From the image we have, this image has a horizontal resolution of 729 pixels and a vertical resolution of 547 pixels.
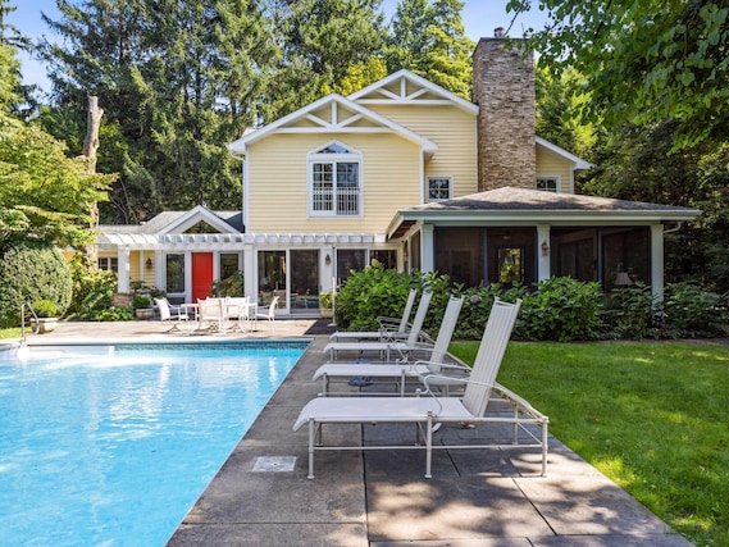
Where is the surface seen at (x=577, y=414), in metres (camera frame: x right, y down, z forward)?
(2.02, 1.34, 5.20)

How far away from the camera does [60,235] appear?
15684 millimetres

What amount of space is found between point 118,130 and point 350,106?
62.8ft

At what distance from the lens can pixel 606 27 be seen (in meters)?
5.95

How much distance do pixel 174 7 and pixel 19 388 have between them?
1157 inches

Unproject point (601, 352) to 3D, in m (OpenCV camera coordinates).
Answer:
(3.77, 1.26, 8.71)

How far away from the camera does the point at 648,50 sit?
16.8 ft

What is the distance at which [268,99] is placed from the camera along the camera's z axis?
32.3 metres

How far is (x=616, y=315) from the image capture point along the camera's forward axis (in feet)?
36.9

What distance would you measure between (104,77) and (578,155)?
25.7m

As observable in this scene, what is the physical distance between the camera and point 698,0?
5270 millimetres

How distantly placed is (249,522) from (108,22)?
118ft

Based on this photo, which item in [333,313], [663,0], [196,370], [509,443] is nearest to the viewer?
[509,443]

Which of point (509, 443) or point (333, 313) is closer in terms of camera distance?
point (509, 443)

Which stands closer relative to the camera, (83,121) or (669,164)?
(669,164)

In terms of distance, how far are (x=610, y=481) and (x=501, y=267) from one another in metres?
9.11

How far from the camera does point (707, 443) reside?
14.3 ft

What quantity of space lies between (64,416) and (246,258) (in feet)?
34.9

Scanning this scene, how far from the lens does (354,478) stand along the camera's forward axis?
3504 mm

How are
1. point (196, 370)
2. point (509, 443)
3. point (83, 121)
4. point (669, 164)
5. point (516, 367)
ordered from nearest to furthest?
point (509, 443) → point (516, 367) → point (196, 370) → point (669, 164) → point (83, 121)

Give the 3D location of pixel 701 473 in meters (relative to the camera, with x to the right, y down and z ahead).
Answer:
(2.27, 1.34, 3.67)

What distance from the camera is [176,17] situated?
31674 mm

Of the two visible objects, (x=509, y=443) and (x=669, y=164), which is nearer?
(x=509, y=443)
